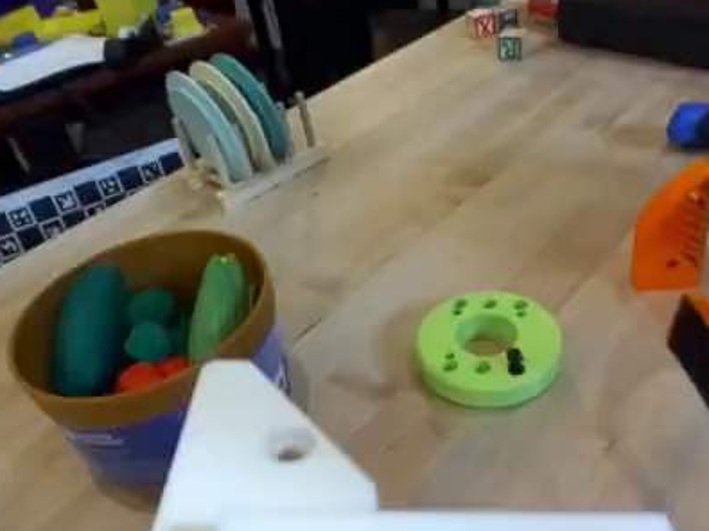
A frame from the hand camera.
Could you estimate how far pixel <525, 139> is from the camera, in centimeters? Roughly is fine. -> 64 centimeters
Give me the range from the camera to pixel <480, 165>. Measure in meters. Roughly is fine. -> 0.61 meters
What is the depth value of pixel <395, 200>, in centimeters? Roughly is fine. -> 59 centimeters
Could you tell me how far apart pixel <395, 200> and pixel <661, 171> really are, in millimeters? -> 229 millimeters
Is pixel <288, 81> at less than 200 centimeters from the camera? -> No
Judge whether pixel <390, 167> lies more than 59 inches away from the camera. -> No
